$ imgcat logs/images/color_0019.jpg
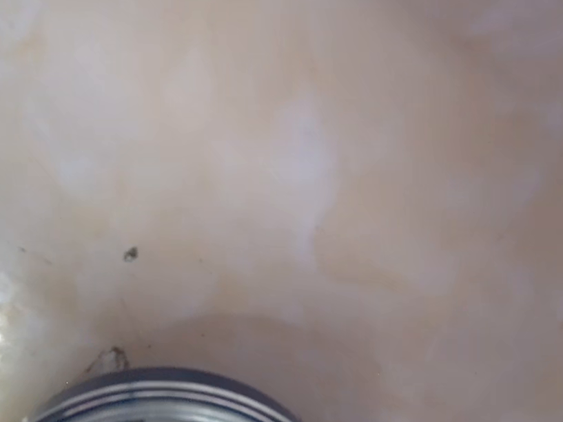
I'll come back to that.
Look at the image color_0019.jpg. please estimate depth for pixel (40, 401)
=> 0.083 metres
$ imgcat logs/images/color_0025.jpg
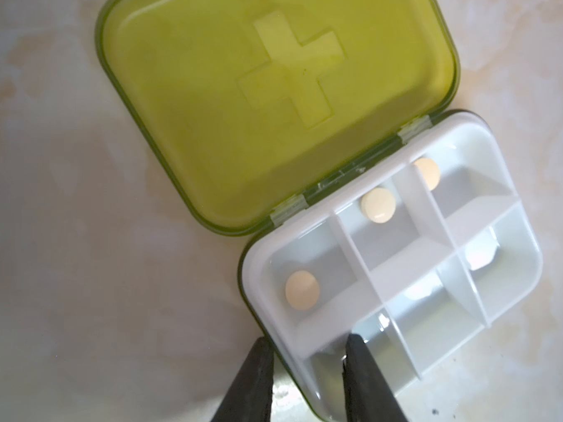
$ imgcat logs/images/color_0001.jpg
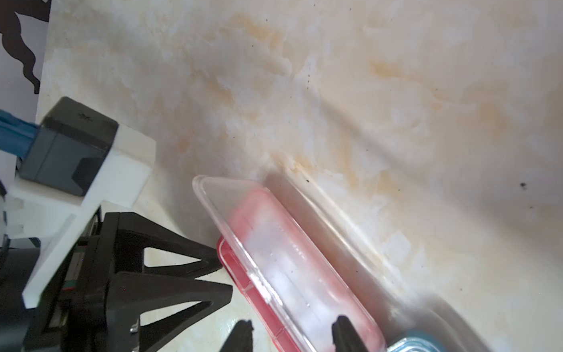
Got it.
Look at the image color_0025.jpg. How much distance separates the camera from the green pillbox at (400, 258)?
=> 0.096 metres
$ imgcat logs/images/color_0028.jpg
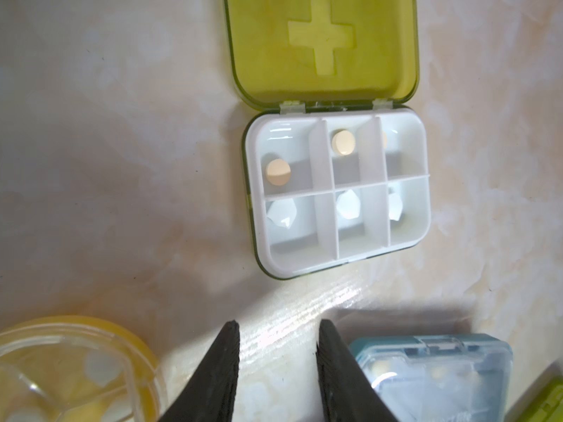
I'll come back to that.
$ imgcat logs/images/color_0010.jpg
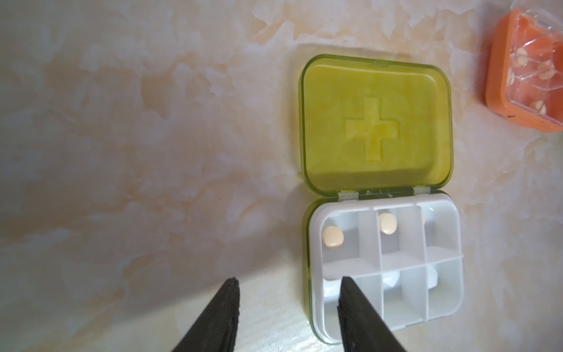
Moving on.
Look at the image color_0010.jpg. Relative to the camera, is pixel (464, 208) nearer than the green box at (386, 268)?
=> no
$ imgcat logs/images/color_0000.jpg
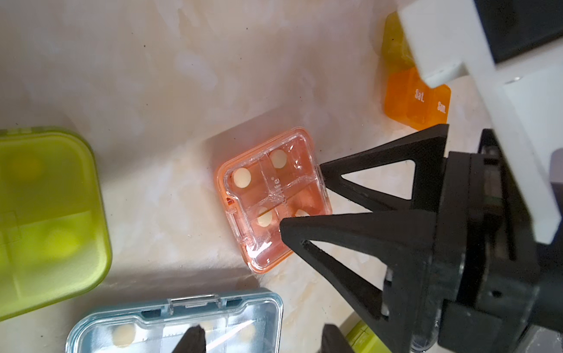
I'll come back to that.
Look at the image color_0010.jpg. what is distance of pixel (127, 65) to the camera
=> 0.100 metres
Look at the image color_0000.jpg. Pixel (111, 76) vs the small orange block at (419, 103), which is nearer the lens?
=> pixel (111, 76)
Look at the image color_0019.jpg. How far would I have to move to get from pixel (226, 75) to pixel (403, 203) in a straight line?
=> 0.040 metres
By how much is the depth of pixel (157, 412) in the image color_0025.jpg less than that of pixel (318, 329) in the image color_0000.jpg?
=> 0.133 metres
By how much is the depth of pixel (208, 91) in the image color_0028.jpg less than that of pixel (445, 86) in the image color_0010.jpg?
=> 0.040 metres
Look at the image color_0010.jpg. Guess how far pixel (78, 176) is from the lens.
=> 0.095 metres
